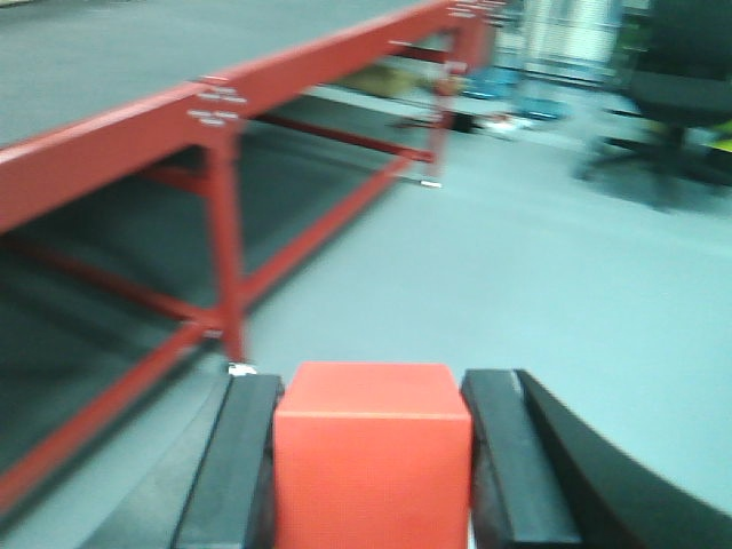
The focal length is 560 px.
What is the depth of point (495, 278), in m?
1.914
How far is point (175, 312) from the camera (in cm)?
155.0
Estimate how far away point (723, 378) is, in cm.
153.9
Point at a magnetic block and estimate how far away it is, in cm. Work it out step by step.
Location: (372, 437)
Edges: (275, 455), (470, 455)
Size in the image = 470 - 275 = 195 px
Physical size ~ 3.4 cm
Depth = focal length * physical size / size in the image = 560 * 3.4 / 195 = 9.8 cm
